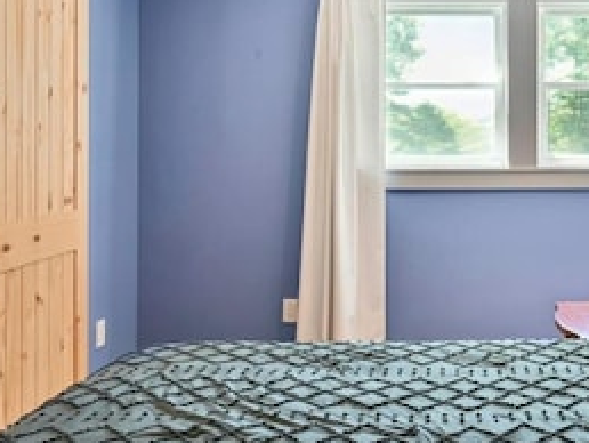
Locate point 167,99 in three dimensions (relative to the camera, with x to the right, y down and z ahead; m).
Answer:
(-0.66, -0.67, 4.28)

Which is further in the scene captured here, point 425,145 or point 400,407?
point 425,145

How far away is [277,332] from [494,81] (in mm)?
1767

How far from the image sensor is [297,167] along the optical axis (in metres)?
4.17

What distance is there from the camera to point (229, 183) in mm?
4260

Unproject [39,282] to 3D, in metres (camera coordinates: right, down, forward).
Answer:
(-0.97, 0.22, 3.32)

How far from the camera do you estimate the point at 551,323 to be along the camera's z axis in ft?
13.1

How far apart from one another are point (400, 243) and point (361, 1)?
1.29 metres

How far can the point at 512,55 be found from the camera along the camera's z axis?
3.90m

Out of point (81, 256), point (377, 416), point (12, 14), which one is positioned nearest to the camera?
point (377, 416)

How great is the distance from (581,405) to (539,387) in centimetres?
15

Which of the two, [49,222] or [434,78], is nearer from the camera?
[49,222]

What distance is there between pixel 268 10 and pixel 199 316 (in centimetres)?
167

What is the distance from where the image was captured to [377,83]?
3946 millimetres

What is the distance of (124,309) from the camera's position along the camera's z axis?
4309 millimetres

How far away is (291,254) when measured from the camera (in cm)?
422

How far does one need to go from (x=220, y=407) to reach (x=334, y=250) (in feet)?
7.52

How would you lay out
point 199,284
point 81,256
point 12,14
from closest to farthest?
point 12,14 < point 81,256 < point 199,284

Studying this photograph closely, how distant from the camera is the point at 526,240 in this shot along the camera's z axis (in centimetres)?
396

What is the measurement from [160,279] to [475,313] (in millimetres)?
1694

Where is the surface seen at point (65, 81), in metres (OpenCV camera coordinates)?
(-0.94, -0.61, 3.44)

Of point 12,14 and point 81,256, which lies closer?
point 12,14

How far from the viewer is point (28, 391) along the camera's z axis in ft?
10.8
